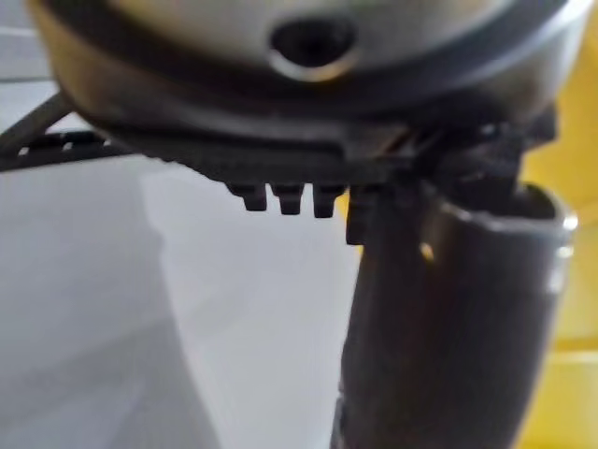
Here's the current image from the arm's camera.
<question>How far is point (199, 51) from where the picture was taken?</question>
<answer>4.4 cm</answer>
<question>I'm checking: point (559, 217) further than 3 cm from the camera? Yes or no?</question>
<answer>Yes</answer>
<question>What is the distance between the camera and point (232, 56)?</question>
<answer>4.4 cm</answer>
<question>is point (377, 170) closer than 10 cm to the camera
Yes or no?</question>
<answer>Yes</answer>
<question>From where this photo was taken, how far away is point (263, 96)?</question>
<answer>4.7 cm</answer>
